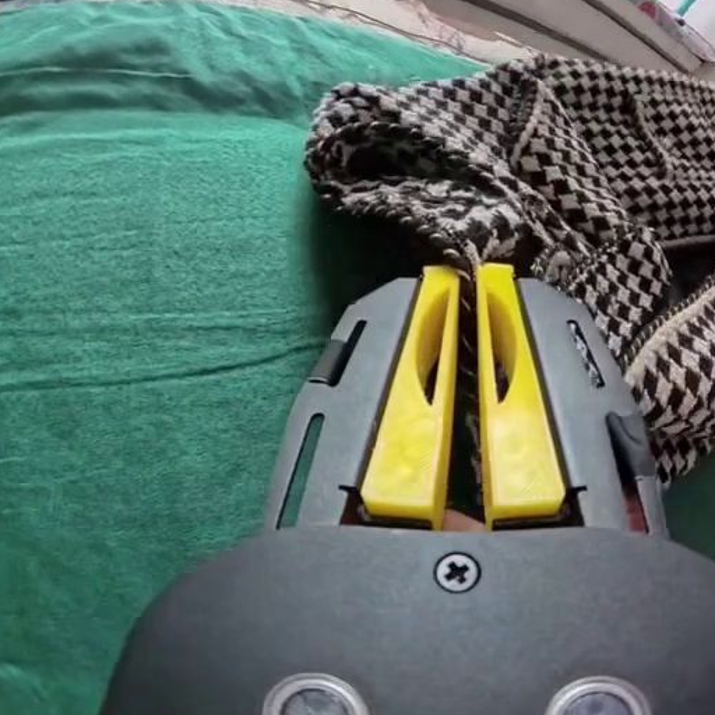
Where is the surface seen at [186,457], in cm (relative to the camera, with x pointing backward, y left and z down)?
(-21.9, 9.8, 5.8)

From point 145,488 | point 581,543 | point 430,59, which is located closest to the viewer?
point 581,543

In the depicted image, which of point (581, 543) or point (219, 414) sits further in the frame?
point (219, 414)

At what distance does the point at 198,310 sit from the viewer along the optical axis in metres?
0.250

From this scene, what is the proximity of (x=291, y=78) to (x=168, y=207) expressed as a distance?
0.216 m

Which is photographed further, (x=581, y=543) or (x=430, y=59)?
(x=430, y=59)

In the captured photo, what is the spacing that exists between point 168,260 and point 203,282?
0.031m

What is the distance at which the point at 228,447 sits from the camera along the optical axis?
22.7 centimetres

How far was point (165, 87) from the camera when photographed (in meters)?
0.314

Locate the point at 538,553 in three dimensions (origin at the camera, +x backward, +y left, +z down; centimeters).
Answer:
(-5.1, -2.4, 3.0)

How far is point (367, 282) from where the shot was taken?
286mm

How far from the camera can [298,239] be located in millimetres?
285

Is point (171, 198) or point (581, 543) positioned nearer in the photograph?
point (581, 543)

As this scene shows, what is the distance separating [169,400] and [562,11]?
6.257 ft

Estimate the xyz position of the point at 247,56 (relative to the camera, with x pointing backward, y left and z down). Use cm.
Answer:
(-34.7, 14.2, -31.1)

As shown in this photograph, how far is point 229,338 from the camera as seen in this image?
24.8cm

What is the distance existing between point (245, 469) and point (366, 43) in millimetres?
508

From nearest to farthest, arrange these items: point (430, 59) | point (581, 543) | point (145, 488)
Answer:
point (581, 543), point (145, 488), point (430, 59)

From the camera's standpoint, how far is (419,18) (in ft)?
1.812

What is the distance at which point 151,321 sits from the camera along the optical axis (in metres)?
0.240

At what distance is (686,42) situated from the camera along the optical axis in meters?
1.170

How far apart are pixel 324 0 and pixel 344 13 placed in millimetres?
50

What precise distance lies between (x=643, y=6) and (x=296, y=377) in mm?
2221
